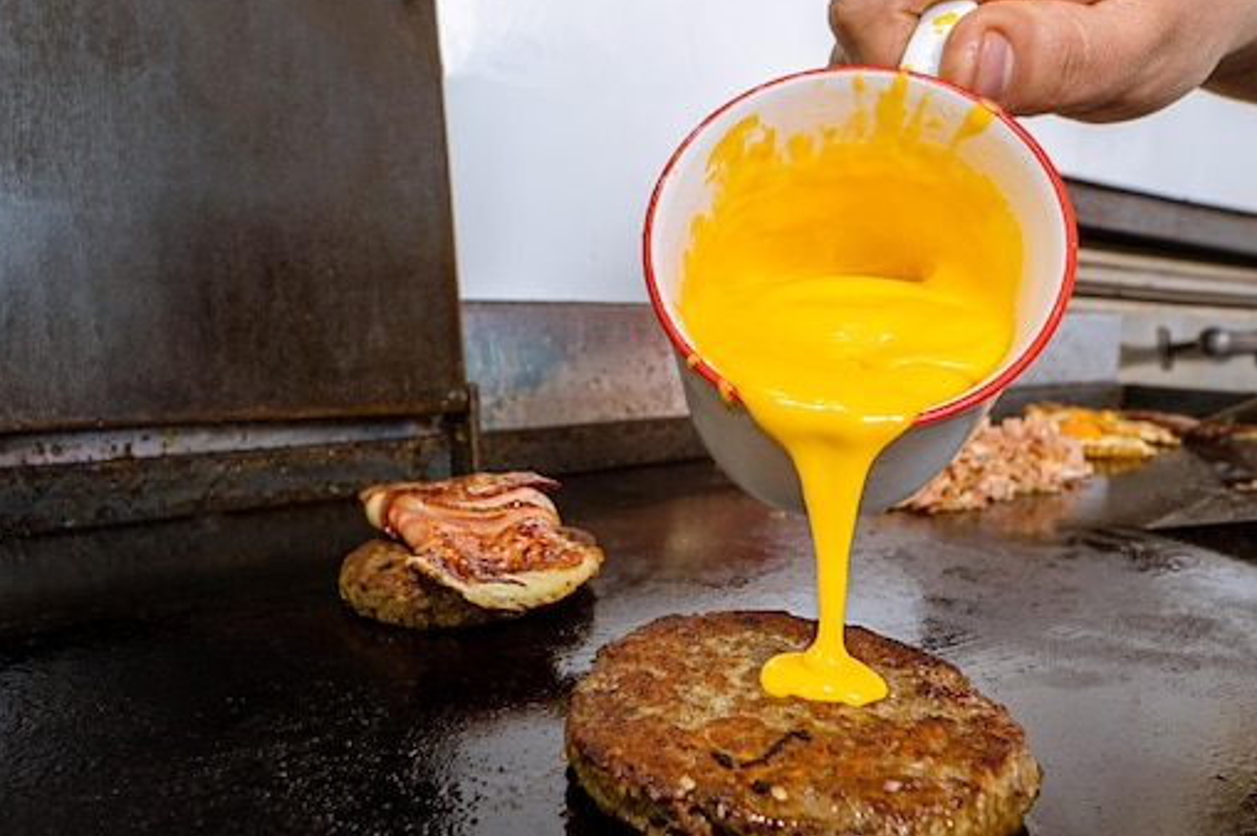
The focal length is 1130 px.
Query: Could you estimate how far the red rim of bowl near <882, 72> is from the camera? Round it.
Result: 0.27 m
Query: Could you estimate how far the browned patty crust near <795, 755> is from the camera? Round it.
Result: 0.23 m
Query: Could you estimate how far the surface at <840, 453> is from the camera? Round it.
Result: 0.26 m
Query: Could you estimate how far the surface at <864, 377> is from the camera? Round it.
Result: 0.26 m
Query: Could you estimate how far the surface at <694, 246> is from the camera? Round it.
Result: 0.28 m
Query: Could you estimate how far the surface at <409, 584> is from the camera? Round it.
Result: 0.34 m
